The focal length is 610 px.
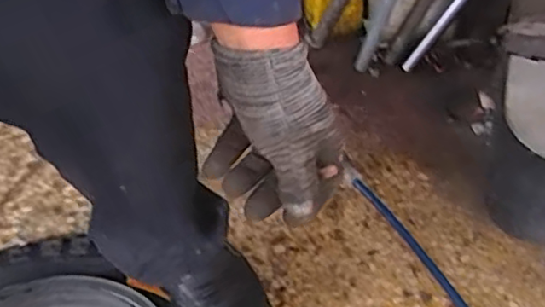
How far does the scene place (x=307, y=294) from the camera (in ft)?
2.729

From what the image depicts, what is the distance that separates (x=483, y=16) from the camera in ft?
3.587

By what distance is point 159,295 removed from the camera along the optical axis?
751mm

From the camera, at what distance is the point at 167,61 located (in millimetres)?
425

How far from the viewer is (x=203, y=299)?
2.214 ft

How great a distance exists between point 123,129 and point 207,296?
0.308 m

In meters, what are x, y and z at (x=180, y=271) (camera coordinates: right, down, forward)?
(-0.098, 0.130, 0.689)

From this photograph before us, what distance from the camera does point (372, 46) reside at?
122.2cm

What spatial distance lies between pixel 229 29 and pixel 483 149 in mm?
737

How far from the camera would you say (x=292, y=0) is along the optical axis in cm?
36.2

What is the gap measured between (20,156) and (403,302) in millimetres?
695

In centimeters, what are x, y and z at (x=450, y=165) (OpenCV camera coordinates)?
(30.2, 2.1, 100.3)

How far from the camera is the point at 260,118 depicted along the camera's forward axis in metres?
0.378

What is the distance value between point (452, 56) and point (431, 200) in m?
0.407

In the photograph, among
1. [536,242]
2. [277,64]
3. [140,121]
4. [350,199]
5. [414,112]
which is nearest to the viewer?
[277,64]

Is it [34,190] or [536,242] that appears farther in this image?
[34,190]

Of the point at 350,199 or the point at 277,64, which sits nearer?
the point at 277,64

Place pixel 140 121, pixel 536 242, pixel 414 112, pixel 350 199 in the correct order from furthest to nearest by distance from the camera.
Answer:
pixel 414 112
pixel 350 199
pixel 536 242
pixel 140 121

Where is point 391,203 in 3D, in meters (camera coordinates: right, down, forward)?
(0.189, 0.079, 0.951)

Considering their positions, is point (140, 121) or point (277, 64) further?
point (140, 121)

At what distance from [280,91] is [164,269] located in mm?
372

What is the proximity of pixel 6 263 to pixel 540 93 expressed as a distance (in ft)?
2.375

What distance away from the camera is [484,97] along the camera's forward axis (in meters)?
1.013
